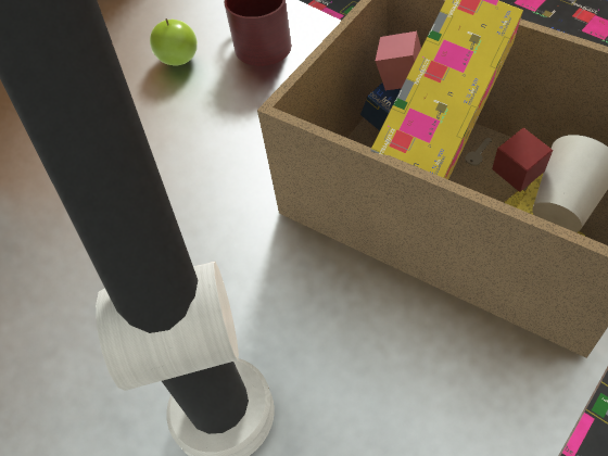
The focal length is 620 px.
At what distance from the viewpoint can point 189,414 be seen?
54.1 cm

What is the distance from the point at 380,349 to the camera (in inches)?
25.28

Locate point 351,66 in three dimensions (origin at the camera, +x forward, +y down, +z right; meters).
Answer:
(0.733, -0.191, 0.056)

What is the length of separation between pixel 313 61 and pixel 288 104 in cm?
5.5

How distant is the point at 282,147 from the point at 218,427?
0.899ft

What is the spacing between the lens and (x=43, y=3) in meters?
0.288

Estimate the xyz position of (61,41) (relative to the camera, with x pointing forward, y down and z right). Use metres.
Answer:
(0.299, -0.086, -0.111)

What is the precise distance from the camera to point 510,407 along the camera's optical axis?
23.33 inches

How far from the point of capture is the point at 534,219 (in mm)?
513

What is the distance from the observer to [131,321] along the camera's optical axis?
1.376 feet

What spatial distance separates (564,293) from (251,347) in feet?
1.041

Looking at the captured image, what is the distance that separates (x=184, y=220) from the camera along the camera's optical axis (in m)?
0.762

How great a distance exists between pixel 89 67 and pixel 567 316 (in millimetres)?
473

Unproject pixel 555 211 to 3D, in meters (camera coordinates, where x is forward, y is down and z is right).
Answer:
(0.598, -0.017, 0.250)

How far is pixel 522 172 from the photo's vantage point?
59.1 cm

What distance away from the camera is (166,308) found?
16.23 inches
